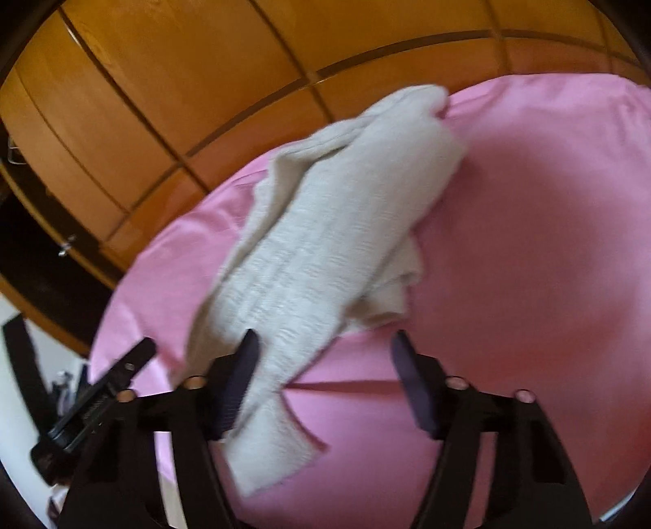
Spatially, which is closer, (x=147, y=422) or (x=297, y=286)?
(x=147, y=422)

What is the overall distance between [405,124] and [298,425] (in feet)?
1.281

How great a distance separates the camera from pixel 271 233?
0.929 ft

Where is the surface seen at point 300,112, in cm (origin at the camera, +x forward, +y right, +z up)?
(46.7, -5.6, 34.9)

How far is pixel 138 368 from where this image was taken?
0.553 feet

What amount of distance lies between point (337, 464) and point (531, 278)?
233 mm

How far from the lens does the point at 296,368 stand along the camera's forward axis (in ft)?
0.727

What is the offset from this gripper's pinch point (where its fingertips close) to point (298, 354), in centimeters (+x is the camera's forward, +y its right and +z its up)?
(9.2, -2.7, -3.7)

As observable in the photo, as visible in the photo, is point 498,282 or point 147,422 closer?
point 147,422

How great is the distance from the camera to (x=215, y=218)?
0.533m

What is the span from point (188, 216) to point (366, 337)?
0.652 m

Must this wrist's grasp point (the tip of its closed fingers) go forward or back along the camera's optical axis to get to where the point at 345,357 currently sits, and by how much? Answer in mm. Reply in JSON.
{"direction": "forward", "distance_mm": 89}

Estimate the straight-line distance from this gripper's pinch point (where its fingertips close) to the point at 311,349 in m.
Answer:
0.096

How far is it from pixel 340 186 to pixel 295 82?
32.8cm

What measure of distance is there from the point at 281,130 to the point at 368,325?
491 millimetres

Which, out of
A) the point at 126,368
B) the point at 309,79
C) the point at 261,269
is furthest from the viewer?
the point at 309,79

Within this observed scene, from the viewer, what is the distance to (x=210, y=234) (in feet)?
1.657

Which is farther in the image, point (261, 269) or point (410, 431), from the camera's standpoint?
point (261, 269)

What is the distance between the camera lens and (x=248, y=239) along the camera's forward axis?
28.7cm

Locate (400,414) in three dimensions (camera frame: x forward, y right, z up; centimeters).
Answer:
(17.0, 5.9, -11.1)

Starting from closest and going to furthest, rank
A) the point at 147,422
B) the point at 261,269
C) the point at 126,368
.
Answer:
the point at 147,422, the point at 126,368, the point at 261,269

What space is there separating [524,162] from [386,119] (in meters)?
0.209

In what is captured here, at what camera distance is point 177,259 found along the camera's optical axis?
1.756 ft

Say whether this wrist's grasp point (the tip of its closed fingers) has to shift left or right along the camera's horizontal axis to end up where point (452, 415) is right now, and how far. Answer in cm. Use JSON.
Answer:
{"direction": "right", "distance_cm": 3.7}

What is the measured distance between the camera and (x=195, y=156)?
554 mm

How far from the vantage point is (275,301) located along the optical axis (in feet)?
0.799

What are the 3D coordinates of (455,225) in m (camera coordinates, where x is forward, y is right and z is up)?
(0.234, 0.135, 0.050)
